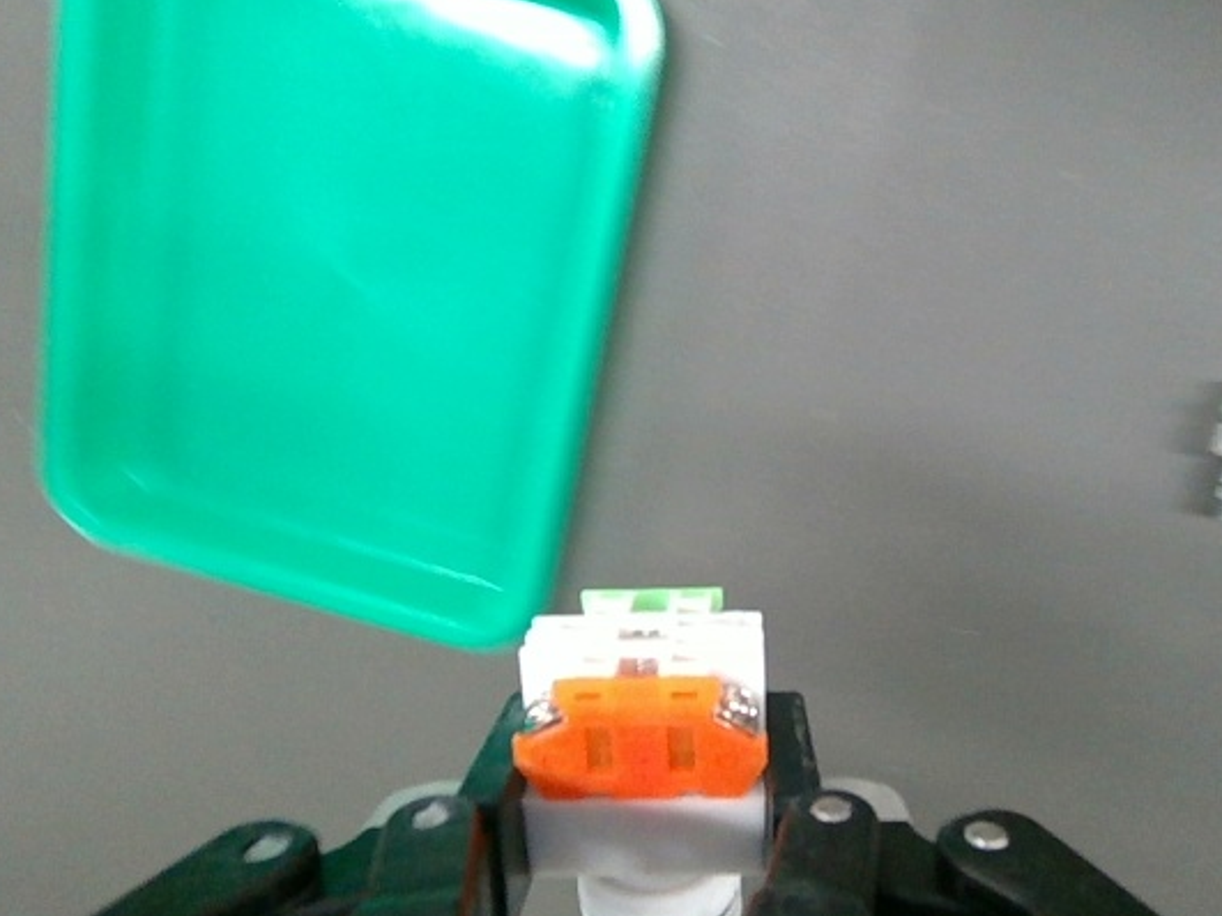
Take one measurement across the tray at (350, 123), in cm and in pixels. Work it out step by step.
Actual size ≈ 26.7 cm
Opposite edges: (54, 191), (611, 307)
Apparent size = √((611 − 54)² + (307 − 191)²) = 569 px
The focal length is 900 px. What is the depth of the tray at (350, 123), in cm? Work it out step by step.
Distance = focal length × actual size ÷ apparent size = 900 × 26.7 ÷ 569 = 42.2 cm
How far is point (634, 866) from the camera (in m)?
0.13
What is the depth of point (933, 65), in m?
0.38
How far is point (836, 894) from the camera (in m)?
0.10
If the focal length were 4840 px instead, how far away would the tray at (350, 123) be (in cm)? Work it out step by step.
Distance = focal length × actual size ÷ apparent size = 4840 × 26.7 ÷ 569 = 227.1 cm
